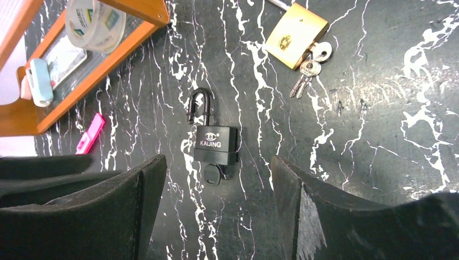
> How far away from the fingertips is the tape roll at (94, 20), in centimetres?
about 34.8 centimetres
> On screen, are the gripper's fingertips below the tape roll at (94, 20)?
yes
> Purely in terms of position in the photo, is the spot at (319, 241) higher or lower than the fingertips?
lower
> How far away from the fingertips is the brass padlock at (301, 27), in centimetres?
about 18.0 centimetres
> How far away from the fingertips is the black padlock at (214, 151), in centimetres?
about 14.6 centimetres
